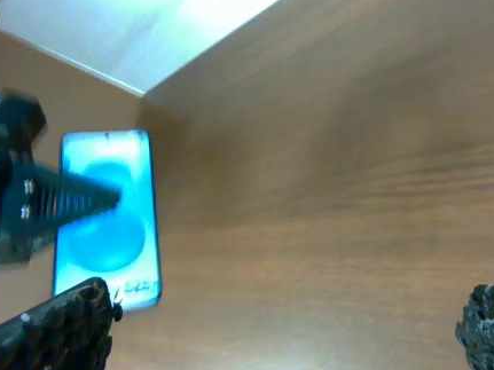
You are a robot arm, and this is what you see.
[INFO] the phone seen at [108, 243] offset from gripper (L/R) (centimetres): left: 14.6
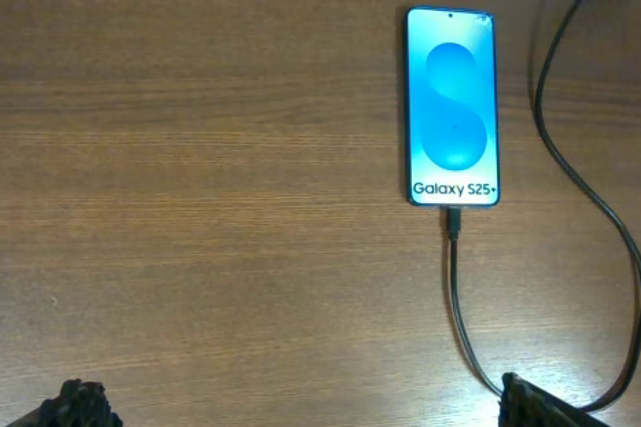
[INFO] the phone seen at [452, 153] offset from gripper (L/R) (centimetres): right: 11.1
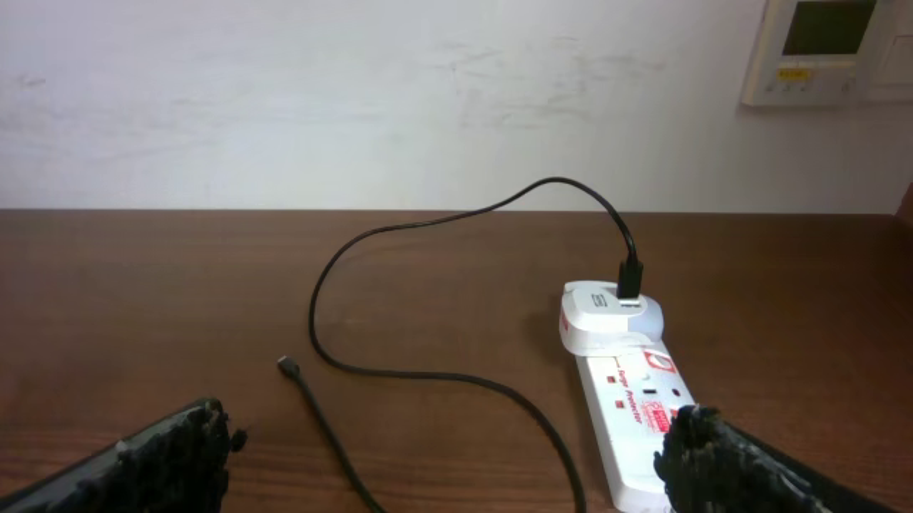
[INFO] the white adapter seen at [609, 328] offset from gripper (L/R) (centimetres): right: 10.7
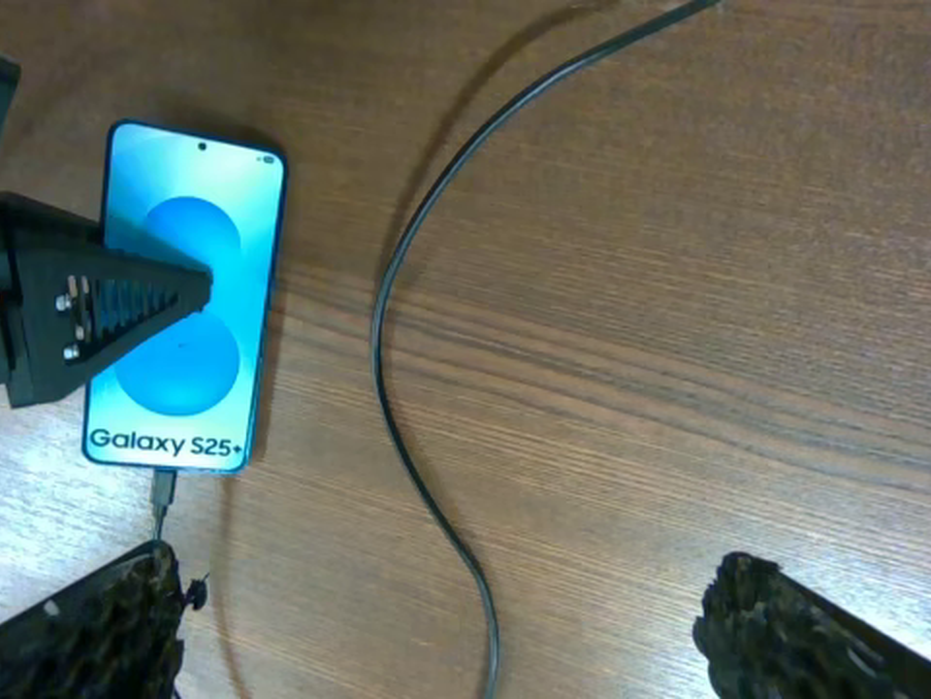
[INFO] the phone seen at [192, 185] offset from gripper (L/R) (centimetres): left: 11.6
